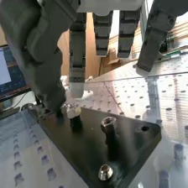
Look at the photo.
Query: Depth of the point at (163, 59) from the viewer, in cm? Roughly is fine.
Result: 42
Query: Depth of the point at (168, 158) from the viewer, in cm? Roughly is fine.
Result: 8
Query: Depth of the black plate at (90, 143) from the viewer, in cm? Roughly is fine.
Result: 11
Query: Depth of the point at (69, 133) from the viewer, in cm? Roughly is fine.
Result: 14
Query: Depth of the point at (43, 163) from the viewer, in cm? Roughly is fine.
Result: 12
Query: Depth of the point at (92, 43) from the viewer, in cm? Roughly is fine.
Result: 332
